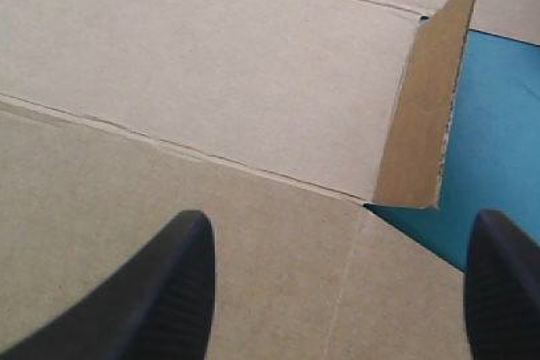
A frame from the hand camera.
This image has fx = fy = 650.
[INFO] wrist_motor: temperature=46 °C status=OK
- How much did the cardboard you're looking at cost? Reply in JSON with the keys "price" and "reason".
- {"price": null, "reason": "The price of the cardboard can't be told from the photo."}
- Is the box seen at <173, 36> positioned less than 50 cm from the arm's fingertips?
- Yep
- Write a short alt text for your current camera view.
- Creased brown cardboard with a raised flap lies over a blue-teal surface, with two dark gripper fingers in the foreground.
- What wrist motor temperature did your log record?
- The log recorded a wrist motor temperature of 46 °C.
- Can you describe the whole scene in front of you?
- Most of the view is filled with brown cardboard, crossed by fold lines, and a small flap stands up toward the upper right. A plain blue-teal surface shows beyond the cardboard on the right. Two dark, blurry gripper fingers reach in from the bottom left and bottom right.
